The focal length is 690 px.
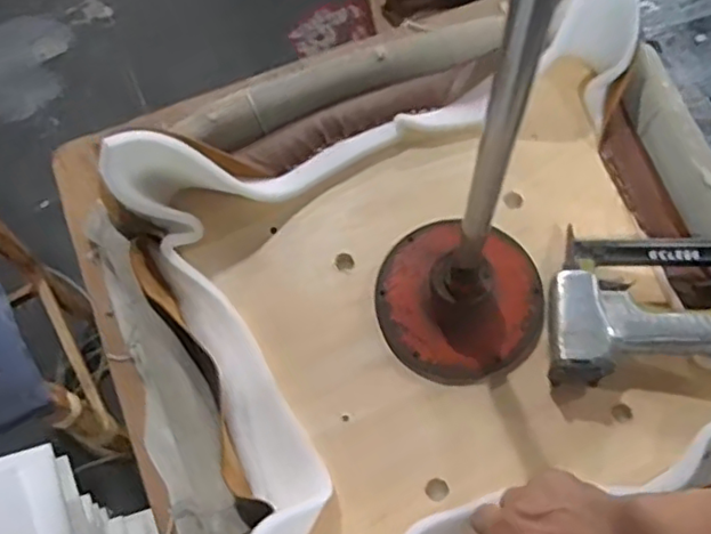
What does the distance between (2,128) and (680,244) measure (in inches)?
77.13

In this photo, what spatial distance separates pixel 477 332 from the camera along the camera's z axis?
58.2cm

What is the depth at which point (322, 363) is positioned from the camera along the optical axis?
599mm

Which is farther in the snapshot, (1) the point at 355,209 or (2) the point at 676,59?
(2) the point at 676,59

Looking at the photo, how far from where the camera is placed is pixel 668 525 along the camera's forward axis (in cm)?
38.4

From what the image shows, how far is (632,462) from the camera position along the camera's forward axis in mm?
548

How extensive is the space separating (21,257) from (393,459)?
113.0cm

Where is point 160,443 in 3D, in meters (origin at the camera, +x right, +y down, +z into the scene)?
(-0.176, 0.161, 0.614)

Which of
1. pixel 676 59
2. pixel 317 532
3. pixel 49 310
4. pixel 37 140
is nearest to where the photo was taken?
pixel 317 532

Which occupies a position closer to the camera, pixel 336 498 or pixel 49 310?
pixel 336 498

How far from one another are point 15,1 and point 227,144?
2227 millimetres

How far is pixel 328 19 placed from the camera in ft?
7.047

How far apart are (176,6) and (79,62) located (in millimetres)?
330

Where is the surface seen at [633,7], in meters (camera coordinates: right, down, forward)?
(0.262, -0.240, 0.661)

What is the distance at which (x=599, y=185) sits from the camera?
65.9cm

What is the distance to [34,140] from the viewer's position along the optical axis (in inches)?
79.14

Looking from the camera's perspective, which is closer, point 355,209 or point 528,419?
point 528,419

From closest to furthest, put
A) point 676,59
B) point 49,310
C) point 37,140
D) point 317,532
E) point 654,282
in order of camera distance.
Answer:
point 317,532
point 654,282
point 676,59
point 49,310
point 37,140

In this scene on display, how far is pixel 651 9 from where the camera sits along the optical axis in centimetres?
116.1

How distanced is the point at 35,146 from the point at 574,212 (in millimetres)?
1760

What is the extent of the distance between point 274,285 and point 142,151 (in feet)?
0.521

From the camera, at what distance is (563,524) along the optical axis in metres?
0.420

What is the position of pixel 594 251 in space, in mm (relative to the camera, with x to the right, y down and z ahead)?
(207, -12, 592)
